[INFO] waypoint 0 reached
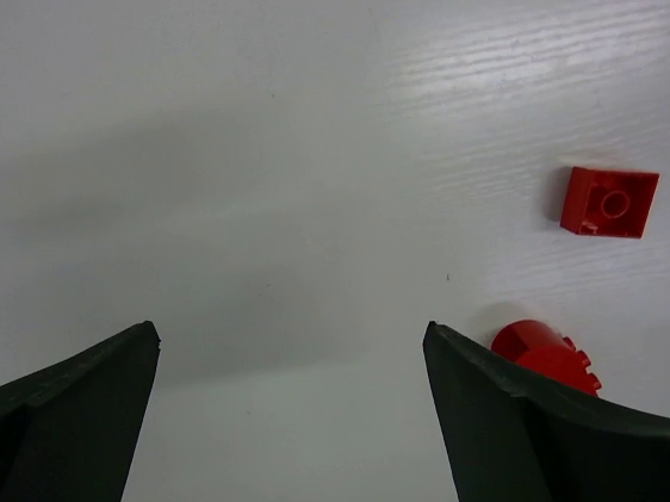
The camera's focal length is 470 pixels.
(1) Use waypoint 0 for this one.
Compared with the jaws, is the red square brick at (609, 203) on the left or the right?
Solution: right
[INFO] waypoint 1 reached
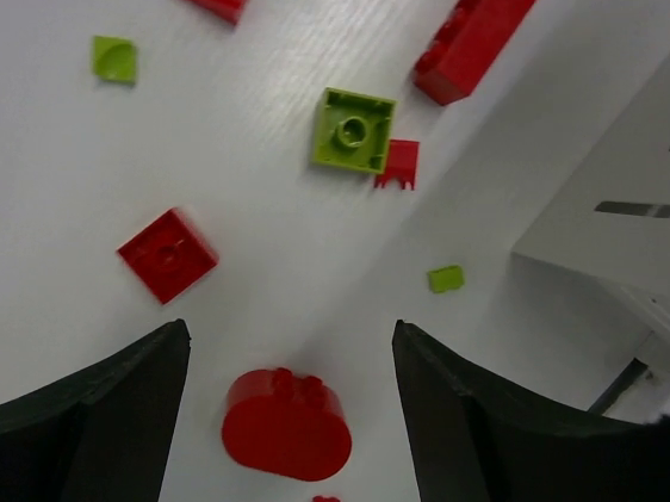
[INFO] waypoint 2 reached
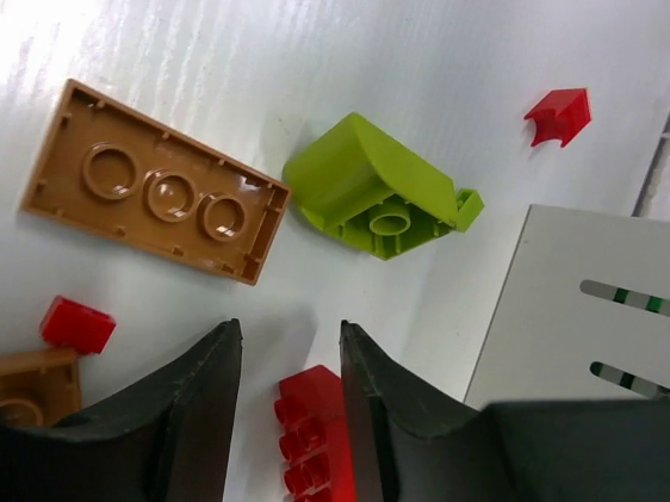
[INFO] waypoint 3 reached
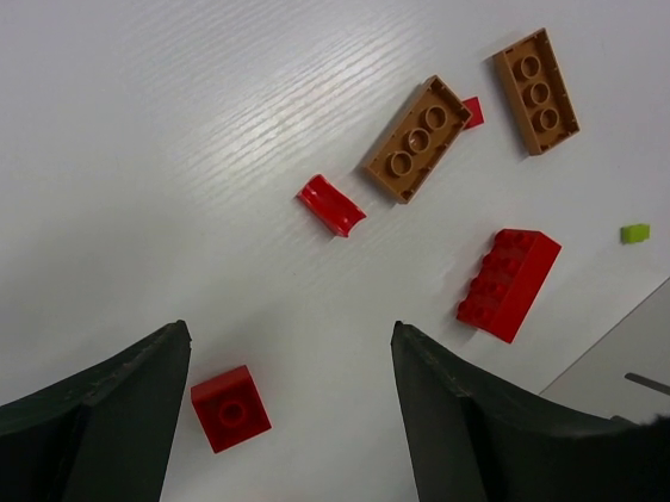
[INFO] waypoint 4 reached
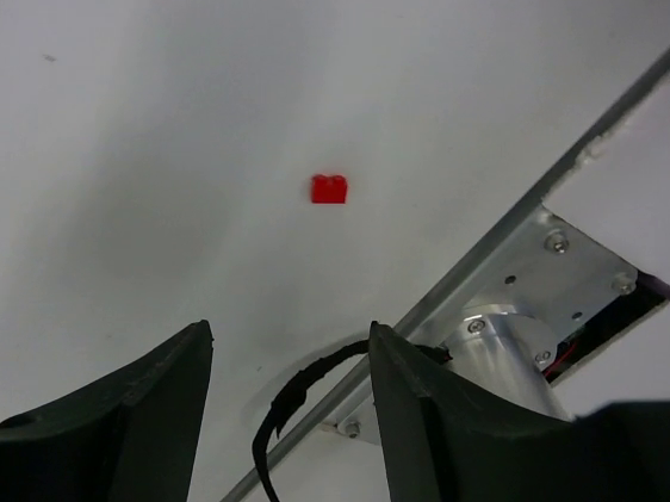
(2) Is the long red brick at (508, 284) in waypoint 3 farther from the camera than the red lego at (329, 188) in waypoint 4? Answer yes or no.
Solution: yes
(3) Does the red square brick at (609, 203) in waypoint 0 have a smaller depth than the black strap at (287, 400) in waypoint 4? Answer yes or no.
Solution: yes
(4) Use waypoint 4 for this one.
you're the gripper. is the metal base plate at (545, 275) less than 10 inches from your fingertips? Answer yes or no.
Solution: yes
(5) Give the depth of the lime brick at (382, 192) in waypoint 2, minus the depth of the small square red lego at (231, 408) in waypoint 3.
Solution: -4.2 inches
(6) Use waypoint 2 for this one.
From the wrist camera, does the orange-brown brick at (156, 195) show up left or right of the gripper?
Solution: left
